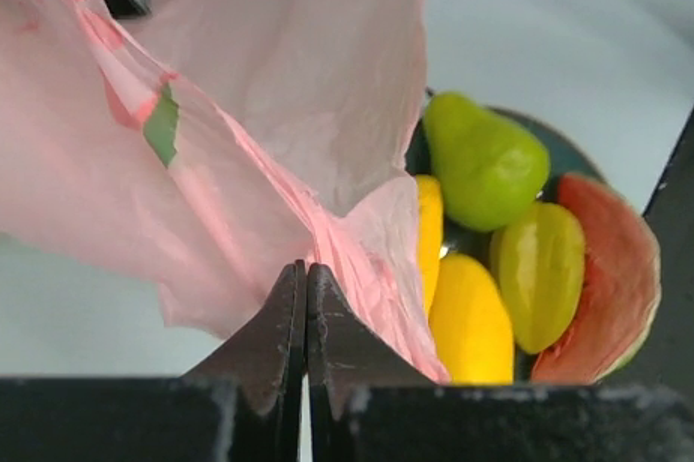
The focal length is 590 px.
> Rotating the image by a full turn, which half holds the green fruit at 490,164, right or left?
Right.
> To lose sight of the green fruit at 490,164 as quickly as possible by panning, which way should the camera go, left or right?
Left.
